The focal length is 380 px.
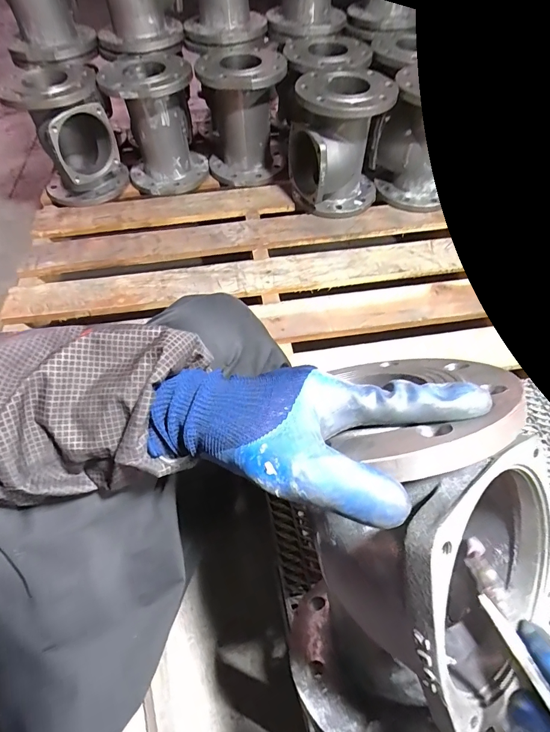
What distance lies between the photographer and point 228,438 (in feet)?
0.695

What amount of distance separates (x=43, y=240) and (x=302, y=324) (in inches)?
26.56

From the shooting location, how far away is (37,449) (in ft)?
0.798

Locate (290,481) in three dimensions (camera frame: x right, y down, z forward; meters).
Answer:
(0.008, 0.058, 0.189)

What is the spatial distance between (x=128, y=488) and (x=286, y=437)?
0.161 m

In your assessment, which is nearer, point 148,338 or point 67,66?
point 148,338

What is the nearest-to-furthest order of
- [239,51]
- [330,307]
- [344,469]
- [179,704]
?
[344,469] → [179,704] → [330,307] → [239,51]

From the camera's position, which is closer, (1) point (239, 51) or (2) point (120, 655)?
(2) point (120, 655)

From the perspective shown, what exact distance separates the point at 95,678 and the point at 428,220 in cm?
98.8

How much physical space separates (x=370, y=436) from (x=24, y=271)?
2.984ft

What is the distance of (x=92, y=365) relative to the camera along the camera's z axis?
242 millimetres

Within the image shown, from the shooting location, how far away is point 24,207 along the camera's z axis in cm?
113.9

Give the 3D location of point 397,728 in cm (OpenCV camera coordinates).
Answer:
(8.9, 26.3, 27.3)

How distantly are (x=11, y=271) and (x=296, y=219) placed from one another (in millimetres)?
948

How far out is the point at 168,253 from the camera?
34.62 inches

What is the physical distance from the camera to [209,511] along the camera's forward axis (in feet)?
2.152

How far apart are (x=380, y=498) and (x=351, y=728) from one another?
228 mm

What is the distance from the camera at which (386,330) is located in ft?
2.385

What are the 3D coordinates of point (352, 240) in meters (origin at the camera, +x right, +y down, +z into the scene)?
(0.180, -0.293, 0.880)

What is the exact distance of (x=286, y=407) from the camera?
211 millimetres

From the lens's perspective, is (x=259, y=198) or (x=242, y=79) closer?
(x=242, y=79)

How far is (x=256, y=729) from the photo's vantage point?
52.2cm

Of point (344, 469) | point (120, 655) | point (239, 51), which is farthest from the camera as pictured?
point (239, 51)
